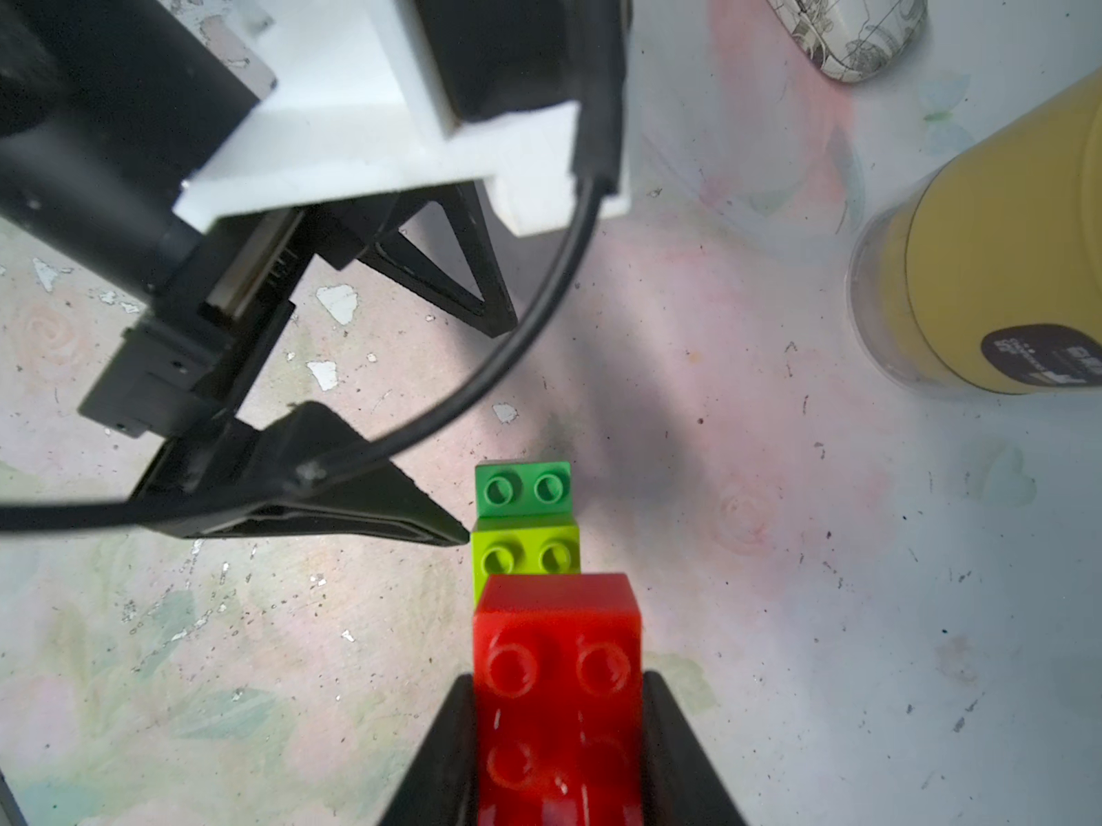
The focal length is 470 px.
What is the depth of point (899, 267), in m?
0.22
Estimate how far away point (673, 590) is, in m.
0.26
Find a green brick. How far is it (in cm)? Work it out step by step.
Position in the image: (525, 546)
Endpoints: (473, 561), (580, 555)
Span in the image = √((580 − 473)² + (561 − 555)²) = 107 px
Physical span ≈ 2.9 cm
Distance = focal length × physical span ÷ span in the image = 470 × 2.9 ÷ 107 = 12.7 cm
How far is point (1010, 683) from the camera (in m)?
0.28
